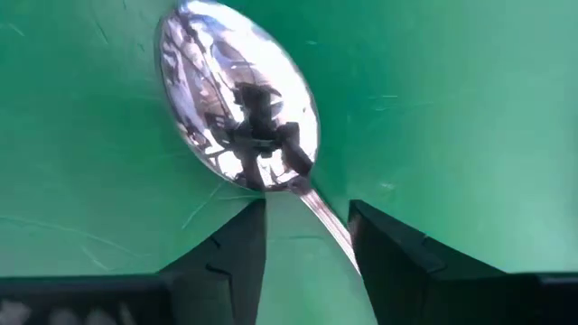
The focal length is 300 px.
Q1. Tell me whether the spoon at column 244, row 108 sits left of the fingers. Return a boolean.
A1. true

